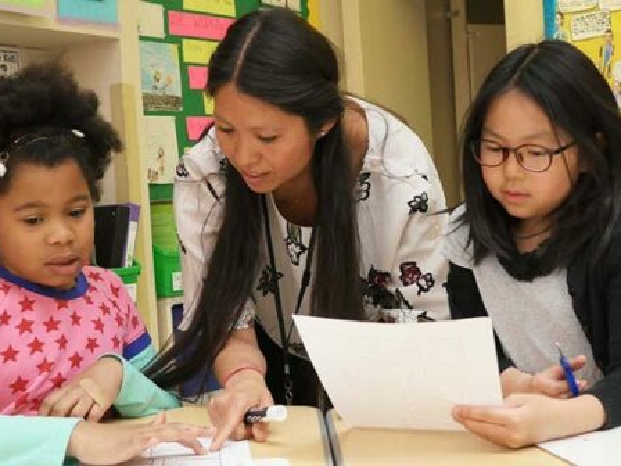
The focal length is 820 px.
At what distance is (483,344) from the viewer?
821 millimetres

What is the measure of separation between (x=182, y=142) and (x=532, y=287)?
1.49 metres

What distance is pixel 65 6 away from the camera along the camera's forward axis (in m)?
1.91

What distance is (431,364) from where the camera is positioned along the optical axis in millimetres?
857

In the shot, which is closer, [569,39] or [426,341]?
[426,341]

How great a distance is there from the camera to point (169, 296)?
7.32 ft

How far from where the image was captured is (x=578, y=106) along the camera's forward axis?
110 cm

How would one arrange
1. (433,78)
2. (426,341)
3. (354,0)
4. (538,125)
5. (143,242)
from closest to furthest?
(426,341) → (538,125) → (143,242) → (354,0) → (433,78)

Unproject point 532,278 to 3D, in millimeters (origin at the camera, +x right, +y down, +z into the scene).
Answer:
(325, 66, 1196)

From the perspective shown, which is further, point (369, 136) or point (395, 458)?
point (369, 136)

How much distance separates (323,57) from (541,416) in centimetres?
64

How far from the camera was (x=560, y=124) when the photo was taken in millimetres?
1094

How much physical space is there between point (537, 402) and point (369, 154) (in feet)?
2.01

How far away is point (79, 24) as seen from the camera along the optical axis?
6.42 ft

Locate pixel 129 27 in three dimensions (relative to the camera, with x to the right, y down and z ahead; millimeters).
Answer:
(-461, -525, 2092)

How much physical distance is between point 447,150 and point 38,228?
2.46m

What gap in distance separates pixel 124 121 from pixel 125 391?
3.69 feet

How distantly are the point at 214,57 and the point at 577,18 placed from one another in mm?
1413

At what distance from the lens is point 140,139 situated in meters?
2.15

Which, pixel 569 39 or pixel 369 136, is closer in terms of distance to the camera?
pixel 369 136

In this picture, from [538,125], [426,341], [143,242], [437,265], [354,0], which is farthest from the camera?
[354,0]

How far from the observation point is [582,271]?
1.12 metres

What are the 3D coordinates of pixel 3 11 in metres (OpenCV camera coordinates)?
(-0.67, -0.48, 1.79)
